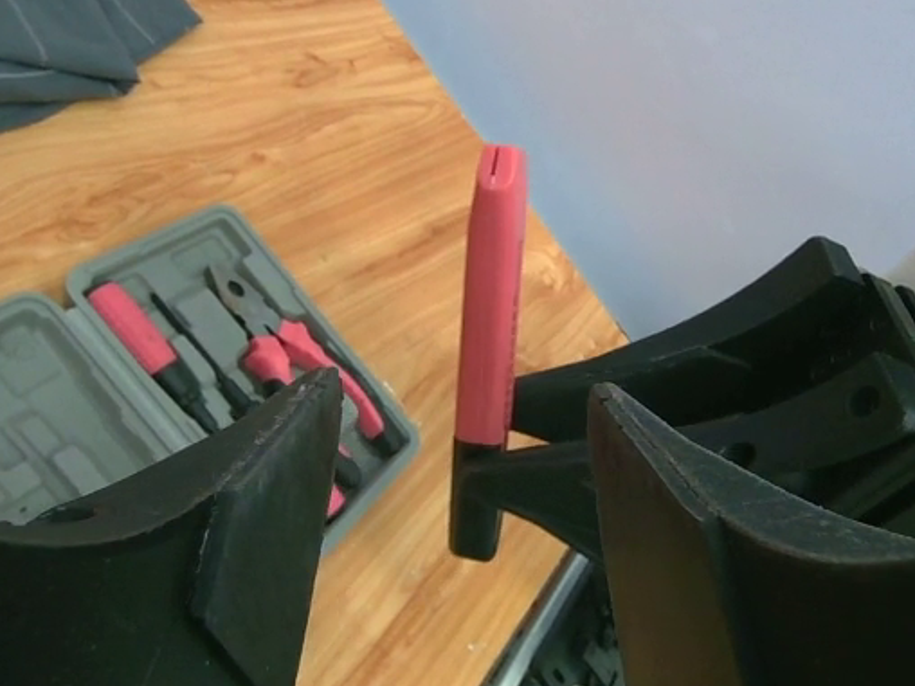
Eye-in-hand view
How far to the side of the end effector does the case located at (15, 407) lie?
left: 21.5 cm

Are my fingertips within 2 cm of the pink utility knife located at (496, 236)? Write 1 for yes and 0 for no.
0

What's the depth to the case located at (15, 407)?
33.2 cm

